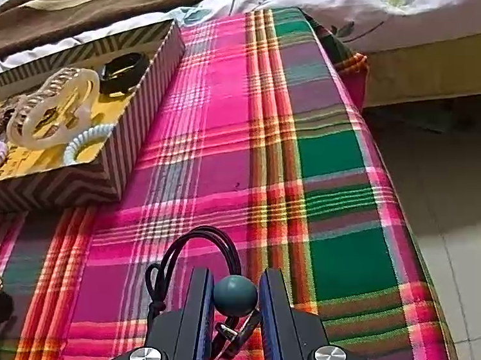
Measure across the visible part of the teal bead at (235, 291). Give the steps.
Actual size: about 1.2 cm
Edge pixels: (235, 275), (235, 316)
Size in pixels = 316 - 275 = 41 px
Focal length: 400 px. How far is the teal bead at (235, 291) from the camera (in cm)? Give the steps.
Distance = focal length * actual size / size in pixels = 400 * 1.2 / 41 = 11.7 cm
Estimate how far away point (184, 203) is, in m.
0.23
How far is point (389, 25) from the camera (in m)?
0.59
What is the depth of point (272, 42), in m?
0.36
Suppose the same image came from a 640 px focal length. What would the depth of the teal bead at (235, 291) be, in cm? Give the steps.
Distance = focal length * actual size / size in pixels = 640 * 1.2 / 41 = 18.7 cm
